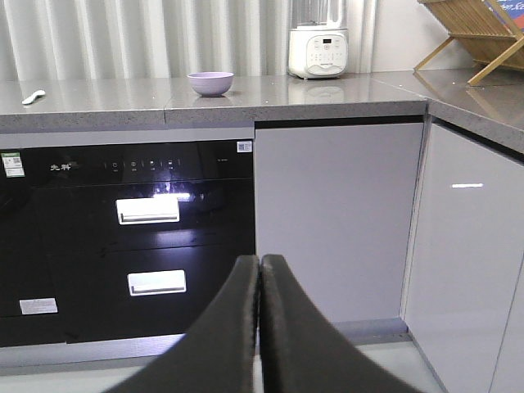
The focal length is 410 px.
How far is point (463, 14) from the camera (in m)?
1.33
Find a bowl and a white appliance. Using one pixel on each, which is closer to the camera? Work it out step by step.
Bowl: at (208, 83), depth ≈ 112.1 cm
White appliance: at (319, 32), depth ≈ 138.4 cm
Compare the depths: 112.1 < 138.4
Closer: bowl
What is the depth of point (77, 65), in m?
1.60
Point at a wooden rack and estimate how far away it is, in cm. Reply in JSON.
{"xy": [479, 24], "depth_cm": 130.0}
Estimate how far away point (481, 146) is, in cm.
86.7
